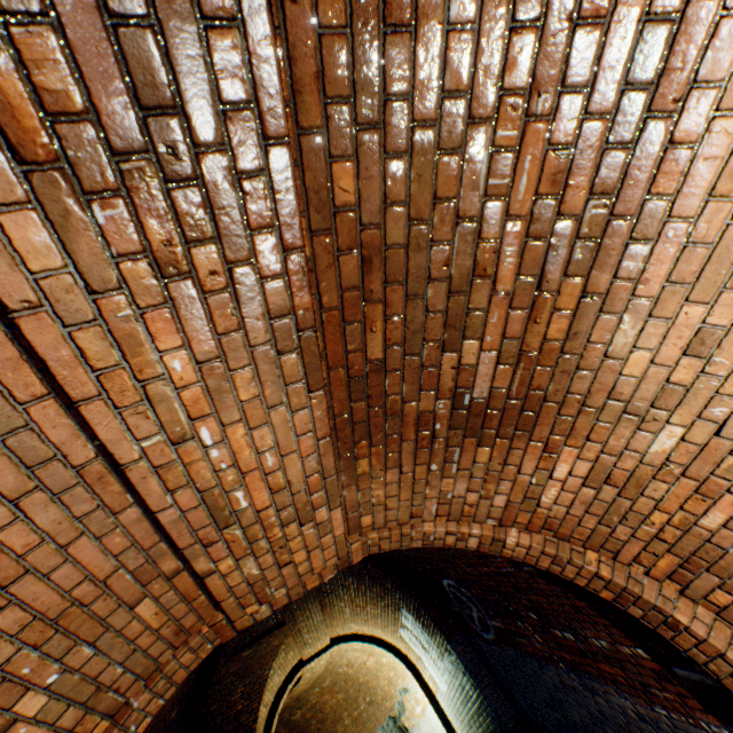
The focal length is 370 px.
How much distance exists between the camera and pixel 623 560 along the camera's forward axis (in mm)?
2443

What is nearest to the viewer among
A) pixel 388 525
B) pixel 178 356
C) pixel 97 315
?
pixel 97 315

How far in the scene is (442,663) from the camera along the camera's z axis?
26.1 feet

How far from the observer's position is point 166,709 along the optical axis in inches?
163

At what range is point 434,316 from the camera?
1648 millimetres

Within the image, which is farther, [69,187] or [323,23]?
[323,23]

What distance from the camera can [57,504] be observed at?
1334mm

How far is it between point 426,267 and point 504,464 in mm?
1423

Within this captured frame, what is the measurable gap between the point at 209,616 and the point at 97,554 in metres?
1.07

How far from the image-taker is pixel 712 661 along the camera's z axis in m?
2.17

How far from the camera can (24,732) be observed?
1.54 meters

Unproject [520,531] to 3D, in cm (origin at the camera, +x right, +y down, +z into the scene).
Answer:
(112, 120, 267)

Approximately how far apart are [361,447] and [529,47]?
1.82 meters

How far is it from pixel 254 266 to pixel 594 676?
489 cm

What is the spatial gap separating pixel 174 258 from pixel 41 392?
0.62 metres

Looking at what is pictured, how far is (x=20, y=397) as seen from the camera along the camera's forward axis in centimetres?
111

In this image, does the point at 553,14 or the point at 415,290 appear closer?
the point at 553,14

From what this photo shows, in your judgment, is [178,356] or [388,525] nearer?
[178,356]

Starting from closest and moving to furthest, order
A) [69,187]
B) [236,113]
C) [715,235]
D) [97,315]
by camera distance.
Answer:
1. [69,187]
2. [236,113]
3. [97,315]
4. [715,235]

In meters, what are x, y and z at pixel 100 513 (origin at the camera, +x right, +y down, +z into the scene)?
(-1.06, 0.59, 1.46)

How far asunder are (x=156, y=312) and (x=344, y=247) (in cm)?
68

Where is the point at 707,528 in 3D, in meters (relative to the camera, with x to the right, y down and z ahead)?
(1.85, 0.88, 1.99)

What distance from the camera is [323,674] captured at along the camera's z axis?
11773mm
